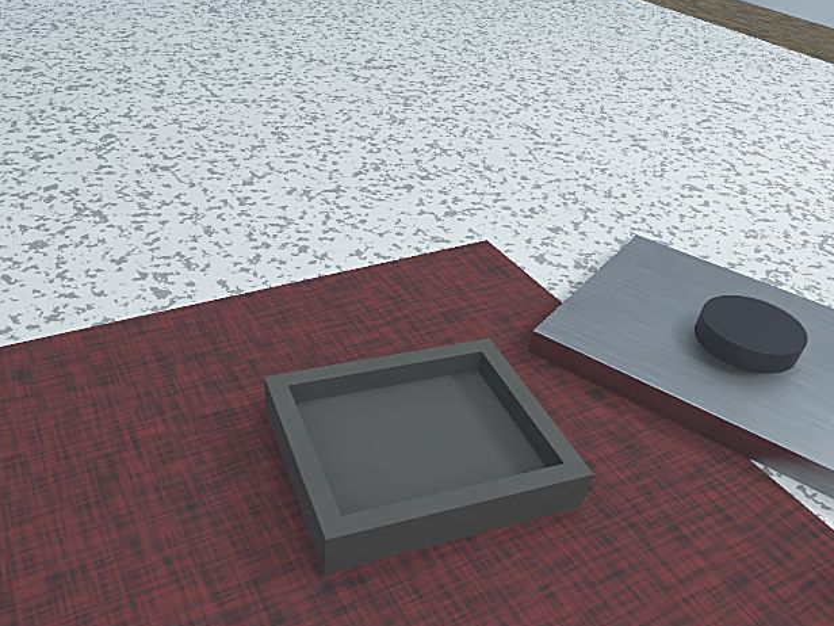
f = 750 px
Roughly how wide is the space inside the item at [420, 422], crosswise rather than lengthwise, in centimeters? ~7.3 centimeters
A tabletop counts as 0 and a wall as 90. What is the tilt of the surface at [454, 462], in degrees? ~0 deg
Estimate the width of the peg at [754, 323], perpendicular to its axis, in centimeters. ~5.0 centimeters
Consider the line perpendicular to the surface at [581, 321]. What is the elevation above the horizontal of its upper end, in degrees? ~90 deg
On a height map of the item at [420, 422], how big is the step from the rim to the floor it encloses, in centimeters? ~1.1 centimeters
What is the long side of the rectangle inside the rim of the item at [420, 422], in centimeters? ~9.2 centimeters
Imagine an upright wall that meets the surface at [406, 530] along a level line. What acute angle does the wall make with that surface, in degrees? ~0 deg
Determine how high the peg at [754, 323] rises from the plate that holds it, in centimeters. ~1.2 centimeters
